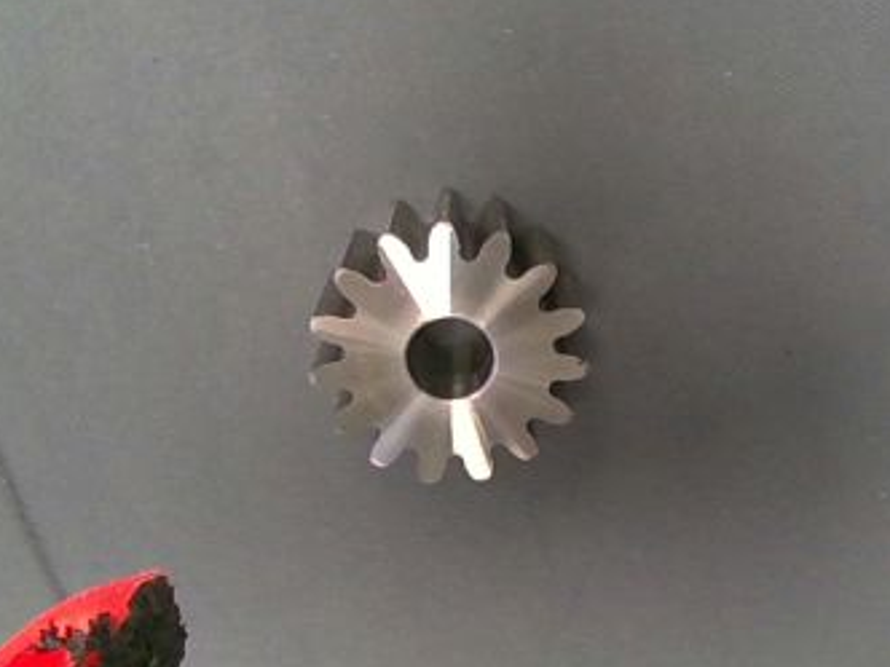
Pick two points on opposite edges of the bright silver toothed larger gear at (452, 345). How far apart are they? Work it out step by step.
True span ≈ 5.2 cm
Endpoints: (372, 236), (532, 454)
Span in the image = √((532 − 372)² + (454 − 236)²) = 270 px
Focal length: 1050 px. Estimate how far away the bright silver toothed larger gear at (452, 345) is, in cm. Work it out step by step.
Depth = focal length × true span ÷ span in the image = 1050 × 5.2 ÷ 270 = 20.2 cm
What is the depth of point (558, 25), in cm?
20.7
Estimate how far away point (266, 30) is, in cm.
20.1
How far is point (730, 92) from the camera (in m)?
0.216
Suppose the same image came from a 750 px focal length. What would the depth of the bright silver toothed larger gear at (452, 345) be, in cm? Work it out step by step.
Depth = focal length × true span ÷ span in the image = 750 × 5.2 ÷ 270 = 14.4 cm
